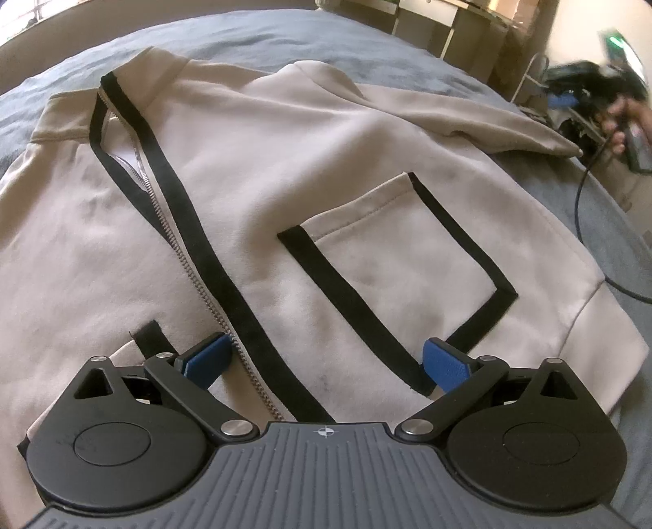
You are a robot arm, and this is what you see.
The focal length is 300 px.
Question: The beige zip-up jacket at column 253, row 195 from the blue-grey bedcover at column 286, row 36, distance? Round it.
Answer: I'd say 18 inches.

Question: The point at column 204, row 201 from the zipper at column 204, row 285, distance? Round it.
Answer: I'd say 2 inches.

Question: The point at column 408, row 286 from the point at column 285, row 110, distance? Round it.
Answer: I'd say 7 inches.

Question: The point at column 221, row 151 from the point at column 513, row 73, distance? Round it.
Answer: I'd say 58 inches.

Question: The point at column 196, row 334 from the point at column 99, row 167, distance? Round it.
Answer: I'd say 6 inches.

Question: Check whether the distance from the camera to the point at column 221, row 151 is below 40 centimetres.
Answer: Yes

